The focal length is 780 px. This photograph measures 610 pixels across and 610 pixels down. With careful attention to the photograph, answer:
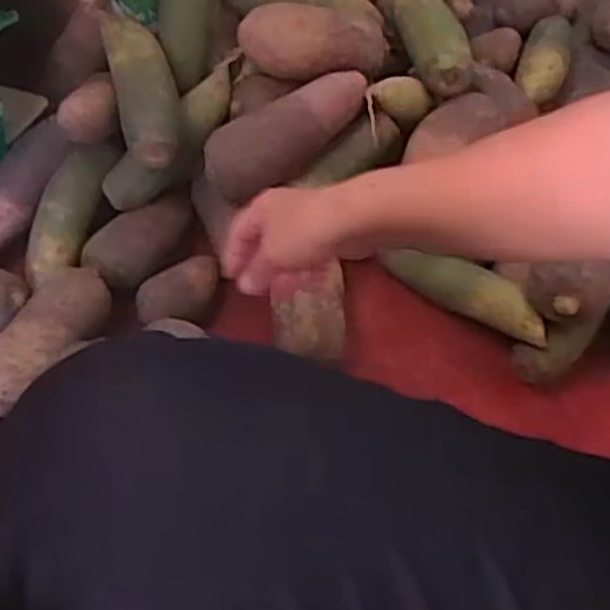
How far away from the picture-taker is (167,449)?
235 millimetres

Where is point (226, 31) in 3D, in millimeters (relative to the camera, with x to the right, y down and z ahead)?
(-88, -308, 861)

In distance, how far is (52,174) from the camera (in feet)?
2.593

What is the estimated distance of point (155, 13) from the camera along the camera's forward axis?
81.6cm

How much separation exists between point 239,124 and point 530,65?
1.519ft

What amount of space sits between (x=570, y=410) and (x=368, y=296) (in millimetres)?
214

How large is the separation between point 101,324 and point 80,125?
19.3 cm

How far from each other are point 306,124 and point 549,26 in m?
0.478

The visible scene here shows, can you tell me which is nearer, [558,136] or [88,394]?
[88,394]

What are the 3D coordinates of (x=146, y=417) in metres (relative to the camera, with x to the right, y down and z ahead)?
(-0.048, 0.034, 0.235)

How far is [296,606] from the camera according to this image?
0.805ft

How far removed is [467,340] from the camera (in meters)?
0.771

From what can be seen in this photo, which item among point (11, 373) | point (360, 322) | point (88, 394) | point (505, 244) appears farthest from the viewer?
point (360, 322)

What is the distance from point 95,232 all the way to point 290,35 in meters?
0.284

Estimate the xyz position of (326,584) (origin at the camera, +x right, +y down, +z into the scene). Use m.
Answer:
(0.006, 0.085, 0.246)

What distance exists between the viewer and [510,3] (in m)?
1.053

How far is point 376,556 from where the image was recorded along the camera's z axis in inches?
9.78

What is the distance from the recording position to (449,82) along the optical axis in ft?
2.618

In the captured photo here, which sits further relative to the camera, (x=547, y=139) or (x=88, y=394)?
(x=547, y=139)

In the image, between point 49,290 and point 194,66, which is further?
point 194,66

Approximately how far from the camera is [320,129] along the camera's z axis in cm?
74.1

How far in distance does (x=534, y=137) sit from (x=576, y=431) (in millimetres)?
426

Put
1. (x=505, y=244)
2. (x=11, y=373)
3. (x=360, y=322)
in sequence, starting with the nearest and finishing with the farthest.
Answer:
(x=505, y=244) < (x=11, y=373) < (x=360, y=322)
